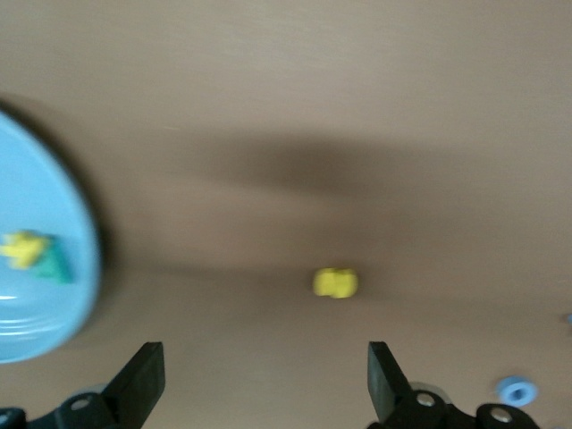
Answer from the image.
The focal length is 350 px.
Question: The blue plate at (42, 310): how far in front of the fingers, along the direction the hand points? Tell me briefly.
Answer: About 8.6 cm.

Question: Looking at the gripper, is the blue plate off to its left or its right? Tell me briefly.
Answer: Left, I think.

